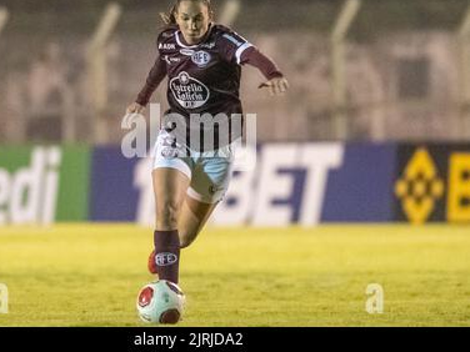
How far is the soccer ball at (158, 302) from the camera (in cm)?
1051.6
